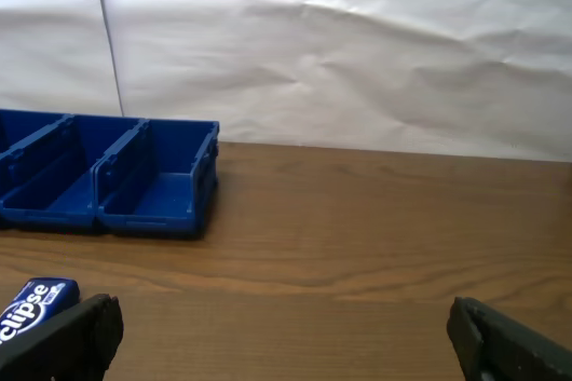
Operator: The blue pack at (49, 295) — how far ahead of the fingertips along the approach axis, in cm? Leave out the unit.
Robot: 12.4
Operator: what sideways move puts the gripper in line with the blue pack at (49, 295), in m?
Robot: left 0.188
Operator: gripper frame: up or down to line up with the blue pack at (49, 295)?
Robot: down
